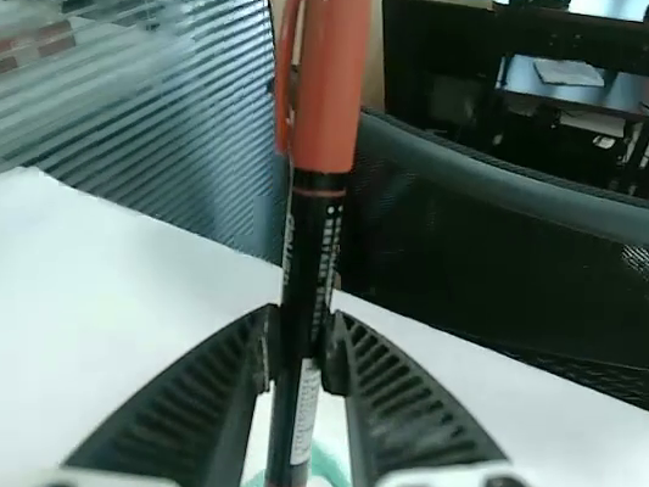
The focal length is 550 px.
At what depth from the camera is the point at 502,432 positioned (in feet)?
1.359

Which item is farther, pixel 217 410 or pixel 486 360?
pixel 486 360

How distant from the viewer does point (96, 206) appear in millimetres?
621

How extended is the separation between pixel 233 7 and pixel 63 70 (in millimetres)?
398

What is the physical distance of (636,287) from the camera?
0.451 meters

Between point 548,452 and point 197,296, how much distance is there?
320 mm

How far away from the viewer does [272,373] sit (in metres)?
0.125

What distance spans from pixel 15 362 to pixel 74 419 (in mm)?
86

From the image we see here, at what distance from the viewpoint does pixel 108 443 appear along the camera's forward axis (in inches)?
3.30

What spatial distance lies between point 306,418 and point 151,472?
68mm

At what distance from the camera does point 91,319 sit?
49.3cm

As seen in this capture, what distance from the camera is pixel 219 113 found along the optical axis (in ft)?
3.731

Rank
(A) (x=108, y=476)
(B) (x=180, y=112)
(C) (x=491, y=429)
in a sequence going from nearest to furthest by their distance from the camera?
(A) (x=108, y=476) → (C) (x=491, y=429) → (B) (x=180, y=112)

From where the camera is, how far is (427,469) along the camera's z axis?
82 millimetres

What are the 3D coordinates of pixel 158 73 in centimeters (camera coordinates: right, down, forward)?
(-28.7, -29.4, 94.9)

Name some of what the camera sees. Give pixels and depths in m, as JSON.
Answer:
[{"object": "red marker pen", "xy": [318, 126], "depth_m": 0.106}]

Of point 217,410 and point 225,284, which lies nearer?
point 217,410

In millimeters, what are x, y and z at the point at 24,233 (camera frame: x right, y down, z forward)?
(-317, -11, 584)
